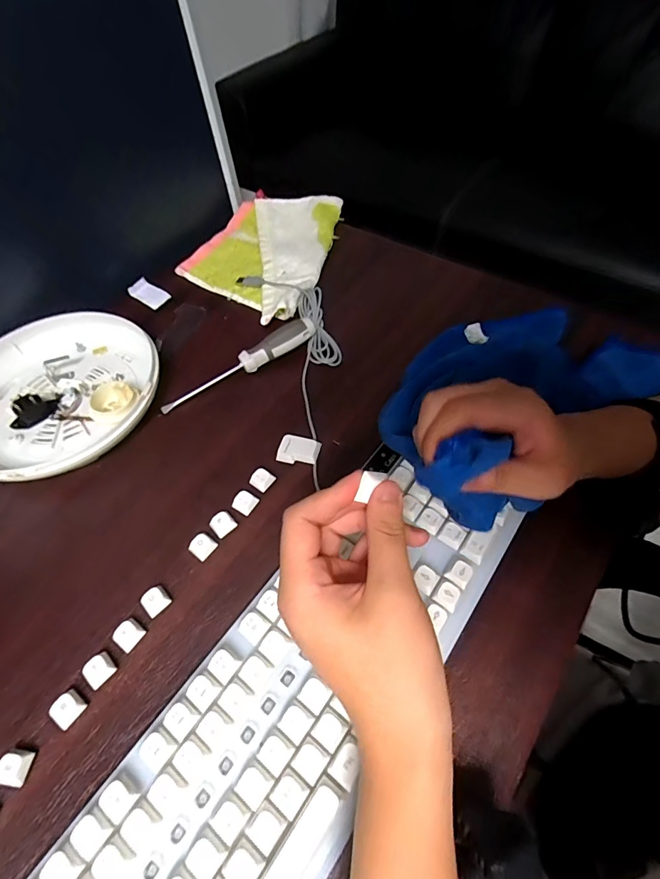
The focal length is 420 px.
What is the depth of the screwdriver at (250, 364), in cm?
43.7
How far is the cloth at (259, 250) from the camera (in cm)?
55.4
